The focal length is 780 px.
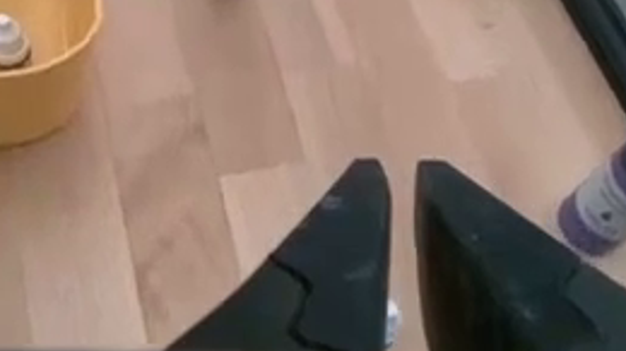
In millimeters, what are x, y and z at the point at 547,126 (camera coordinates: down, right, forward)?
(-28, 132, 439)

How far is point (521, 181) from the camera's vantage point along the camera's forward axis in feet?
1.372

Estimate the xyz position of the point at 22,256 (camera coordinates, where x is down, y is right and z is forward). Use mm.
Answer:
(34, -127, 350)

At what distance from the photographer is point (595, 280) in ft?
0.240

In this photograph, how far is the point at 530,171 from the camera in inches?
16.66

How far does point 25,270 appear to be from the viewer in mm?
348

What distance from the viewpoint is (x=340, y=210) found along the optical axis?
3.52 inches

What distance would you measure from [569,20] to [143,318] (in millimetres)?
311

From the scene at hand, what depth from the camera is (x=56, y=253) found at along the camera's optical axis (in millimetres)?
354

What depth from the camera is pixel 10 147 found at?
0.372 metres

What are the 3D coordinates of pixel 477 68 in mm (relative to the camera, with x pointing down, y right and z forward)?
(-63, 95, 450)

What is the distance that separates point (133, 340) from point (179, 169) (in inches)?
3.32

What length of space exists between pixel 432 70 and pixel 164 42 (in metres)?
0.150

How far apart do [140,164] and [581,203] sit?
8.50 inches

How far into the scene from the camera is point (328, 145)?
0.406m

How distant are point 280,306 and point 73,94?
0.304 metres

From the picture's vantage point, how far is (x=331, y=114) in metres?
0.415
